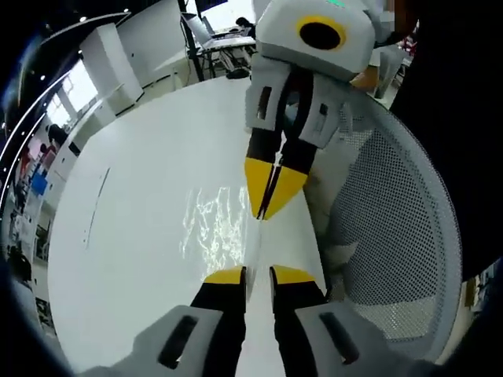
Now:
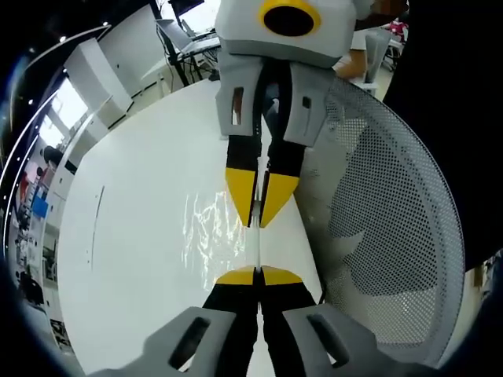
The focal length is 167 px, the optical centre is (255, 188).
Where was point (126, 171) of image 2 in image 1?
[131, 157]
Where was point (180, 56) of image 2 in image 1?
[200, 50]
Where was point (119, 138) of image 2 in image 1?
[129, 124]
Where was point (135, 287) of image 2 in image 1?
[126, 273]
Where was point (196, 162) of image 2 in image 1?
[204, 155]
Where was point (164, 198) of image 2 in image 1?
[168, 186]
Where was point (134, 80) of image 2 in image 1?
[147, 71]
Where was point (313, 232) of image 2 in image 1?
[316, 234]
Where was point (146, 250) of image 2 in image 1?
[143, 236]
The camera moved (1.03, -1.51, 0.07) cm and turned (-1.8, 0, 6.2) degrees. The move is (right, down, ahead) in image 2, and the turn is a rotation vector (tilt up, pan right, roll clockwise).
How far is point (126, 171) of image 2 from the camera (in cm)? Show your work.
In image 1: (131, 157)
Lens distortion: too large to triangulate
Depth by eye: about 40.3 cm
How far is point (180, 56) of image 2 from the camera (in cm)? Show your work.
In image 1: (200, 50)
Lens distortion: too large to triangulate
Depth by eye: about 52.5 cm
